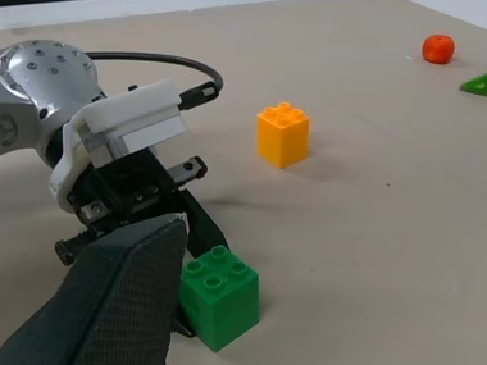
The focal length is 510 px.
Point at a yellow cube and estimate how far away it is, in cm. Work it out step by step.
Pixel: (282, 133)
Opposite edges: (283, 101), (283, 168)
Size in the image = 168 - 101 = 67 px
Real size: about 5.2 cm
Depth = focal length * real size / size in the image = 510 * 5.2 / 67 = 39.6 cm
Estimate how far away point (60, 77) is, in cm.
28.5
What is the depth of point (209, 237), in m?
0.28
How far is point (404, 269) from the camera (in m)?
0.31
